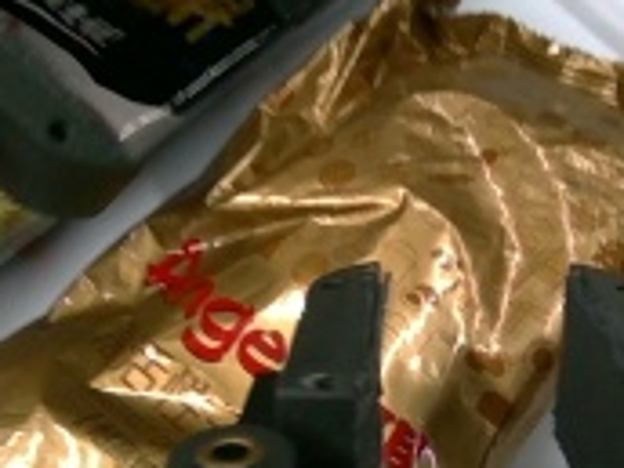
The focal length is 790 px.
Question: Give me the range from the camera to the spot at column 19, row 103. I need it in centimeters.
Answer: 11.2

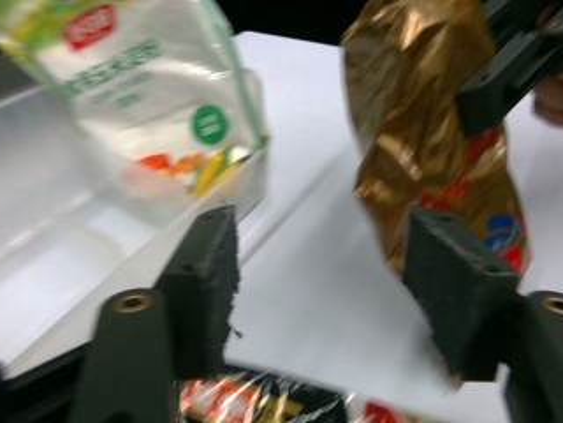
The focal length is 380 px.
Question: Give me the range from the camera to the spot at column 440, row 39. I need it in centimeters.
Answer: 13.0

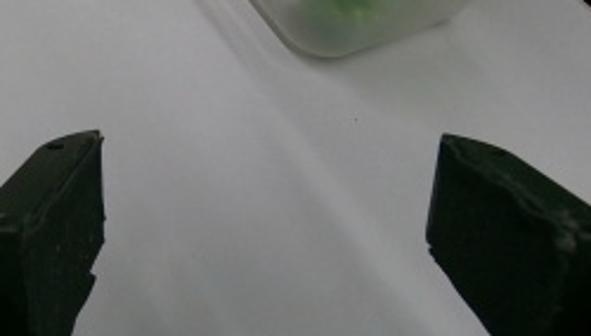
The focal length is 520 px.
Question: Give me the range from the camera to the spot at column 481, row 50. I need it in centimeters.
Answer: 30.3

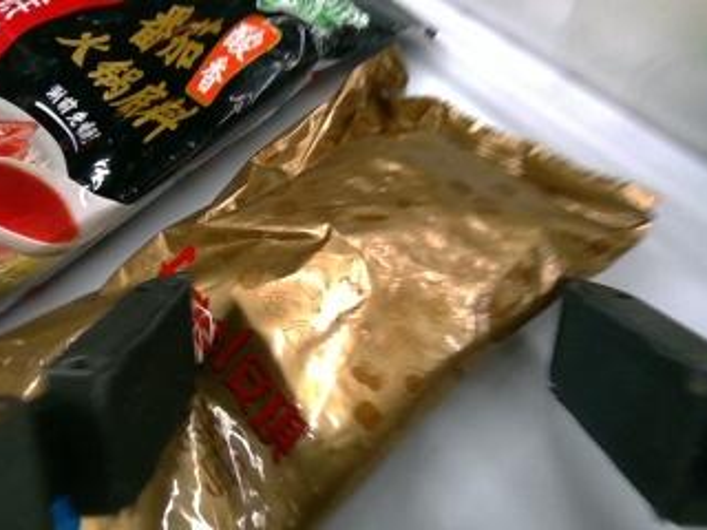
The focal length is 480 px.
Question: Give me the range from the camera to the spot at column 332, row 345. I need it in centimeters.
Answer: 9.3

